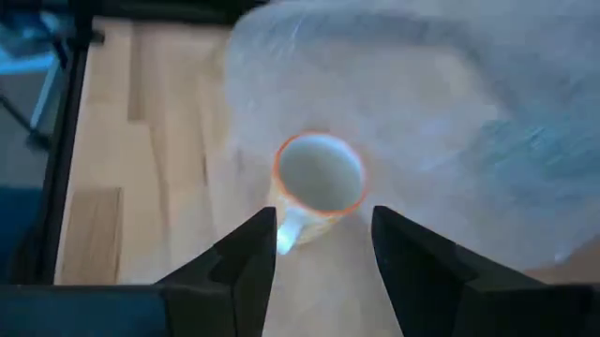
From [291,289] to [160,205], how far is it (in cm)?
16.1

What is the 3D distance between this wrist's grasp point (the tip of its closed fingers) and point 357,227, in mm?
268

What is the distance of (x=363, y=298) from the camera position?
0.316m

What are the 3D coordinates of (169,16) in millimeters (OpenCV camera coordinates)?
(-212, -249, 489)

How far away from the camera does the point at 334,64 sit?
550mm

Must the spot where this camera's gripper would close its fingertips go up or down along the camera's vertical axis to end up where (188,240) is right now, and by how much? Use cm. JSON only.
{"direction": "down", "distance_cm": 5.3}

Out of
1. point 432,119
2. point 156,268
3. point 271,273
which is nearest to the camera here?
point 271,273

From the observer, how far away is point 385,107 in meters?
0.516

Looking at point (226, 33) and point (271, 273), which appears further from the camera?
point (226, 33)

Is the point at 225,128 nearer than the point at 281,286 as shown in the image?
No

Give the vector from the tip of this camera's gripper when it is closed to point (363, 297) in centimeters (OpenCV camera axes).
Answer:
(5.5, 11.5, 20.7)

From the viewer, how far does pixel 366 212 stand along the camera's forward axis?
0.381 meters

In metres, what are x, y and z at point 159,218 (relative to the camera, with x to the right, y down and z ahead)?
(-0.144, 0.050, 0.312)

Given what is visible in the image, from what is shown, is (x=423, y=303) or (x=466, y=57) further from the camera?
(x=466, y=57)

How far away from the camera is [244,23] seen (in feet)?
1.724

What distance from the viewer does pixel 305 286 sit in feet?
1.010

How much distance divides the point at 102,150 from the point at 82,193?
5.7cm

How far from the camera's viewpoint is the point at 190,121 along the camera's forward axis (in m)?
0.397

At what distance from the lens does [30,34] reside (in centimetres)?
43.0

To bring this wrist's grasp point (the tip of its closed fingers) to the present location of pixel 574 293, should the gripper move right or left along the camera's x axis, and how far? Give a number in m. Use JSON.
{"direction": "right", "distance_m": 0.024}

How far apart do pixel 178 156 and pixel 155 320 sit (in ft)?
1.155

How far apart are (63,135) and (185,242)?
194mm

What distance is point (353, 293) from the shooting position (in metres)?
0.316

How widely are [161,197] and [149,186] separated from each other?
0.062 ft

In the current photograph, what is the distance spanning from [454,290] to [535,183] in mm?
556

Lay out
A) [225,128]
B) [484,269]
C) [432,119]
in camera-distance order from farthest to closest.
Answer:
[432,119], [225,128], [484,269]

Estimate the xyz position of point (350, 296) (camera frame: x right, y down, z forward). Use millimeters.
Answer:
(52, 131, 314)
